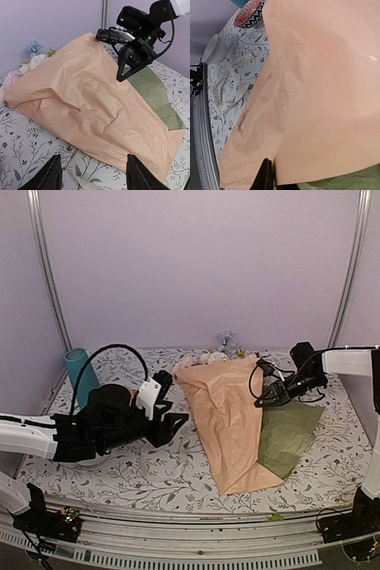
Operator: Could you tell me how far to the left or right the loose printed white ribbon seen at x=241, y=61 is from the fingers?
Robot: left 0.084 m
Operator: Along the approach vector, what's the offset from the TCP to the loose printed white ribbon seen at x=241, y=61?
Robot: 0.304 m
